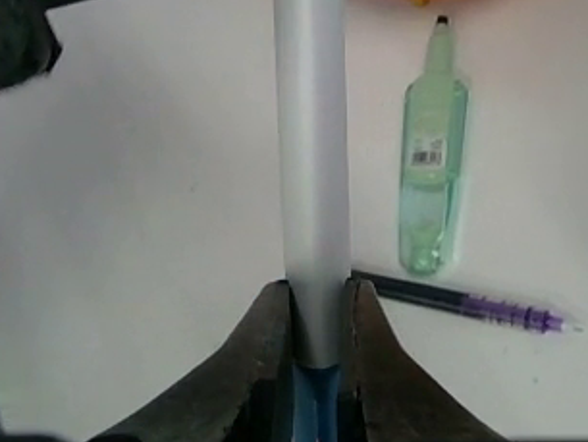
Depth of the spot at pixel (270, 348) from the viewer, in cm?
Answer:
10.7 centimeters.
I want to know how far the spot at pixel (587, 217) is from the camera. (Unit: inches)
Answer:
11.2 inches.
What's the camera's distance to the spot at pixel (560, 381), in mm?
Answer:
277 millimeters.
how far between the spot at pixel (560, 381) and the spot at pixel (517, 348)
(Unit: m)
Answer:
0.020 meters.
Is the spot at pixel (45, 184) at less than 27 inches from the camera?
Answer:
Yes.
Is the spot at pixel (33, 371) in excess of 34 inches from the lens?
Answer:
No.
